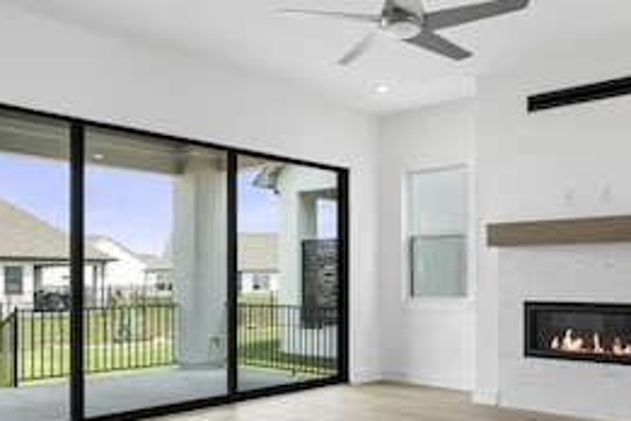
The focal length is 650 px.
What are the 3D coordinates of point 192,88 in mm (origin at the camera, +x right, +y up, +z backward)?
(-1003, 994, -5820)

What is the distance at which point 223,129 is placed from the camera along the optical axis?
6.01m

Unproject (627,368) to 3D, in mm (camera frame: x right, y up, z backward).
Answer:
(2471, -1252, -4822)

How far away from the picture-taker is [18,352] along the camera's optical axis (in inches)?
243

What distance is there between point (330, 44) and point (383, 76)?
3.00 ft

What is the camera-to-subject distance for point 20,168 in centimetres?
532

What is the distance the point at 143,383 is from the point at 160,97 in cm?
279

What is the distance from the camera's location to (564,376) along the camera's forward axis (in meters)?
5.18

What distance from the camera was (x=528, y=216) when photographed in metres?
5.58

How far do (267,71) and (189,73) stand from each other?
689 mm

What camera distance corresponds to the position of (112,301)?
5.92 metres

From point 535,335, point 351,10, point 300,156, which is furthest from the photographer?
point 300,156

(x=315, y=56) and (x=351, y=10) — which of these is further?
(x=315, y=56)

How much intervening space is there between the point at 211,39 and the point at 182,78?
553mm

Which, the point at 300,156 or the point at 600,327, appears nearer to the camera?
the point at 600,327

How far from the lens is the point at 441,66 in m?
5.77

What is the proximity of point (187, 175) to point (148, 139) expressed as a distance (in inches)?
29.5

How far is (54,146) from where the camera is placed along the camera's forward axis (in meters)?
5.34

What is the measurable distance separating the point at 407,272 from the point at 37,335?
368 centimetres

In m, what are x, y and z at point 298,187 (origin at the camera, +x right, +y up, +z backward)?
(-0.15, 0.21, -7.25)

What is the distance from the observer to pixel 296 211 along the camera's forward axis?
24.0ft

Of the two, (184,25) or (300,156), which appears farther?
(300,156)

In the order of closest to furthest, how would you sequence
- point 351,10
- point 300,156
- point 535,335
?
1. point 351,10
2. point 535,335
3. point 300,156
